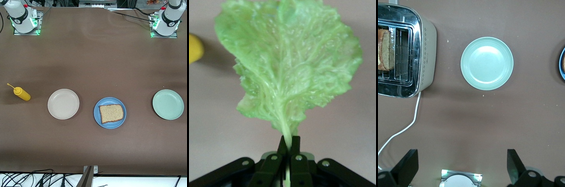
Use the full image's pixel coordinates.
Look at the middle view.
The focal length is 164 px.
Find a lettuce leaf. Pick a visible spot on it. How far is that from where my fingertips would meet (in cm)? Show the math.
Where the fingertips would meet: pixel (291, 145), depth ≈ 16.4 cm
Lettuce leaf: pixel (288, 60), depth ≈ 13.6 cm
Ahead = object depth - fingertip depth = 13.6 - 16.4 = -2.8 cm
Right of the fingertips ≈ 0.0 cm
Down from the fingertips ≈ -8.2 cm
Straight-line distance = √(ahead² + right² + down²) = √((-2.8)² + 0.0² + (-8.2)²) = 8.7 cm
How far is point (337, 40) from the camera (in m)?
0.14
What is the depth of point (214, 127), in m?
0.34
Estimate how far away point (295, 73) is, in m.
0.14
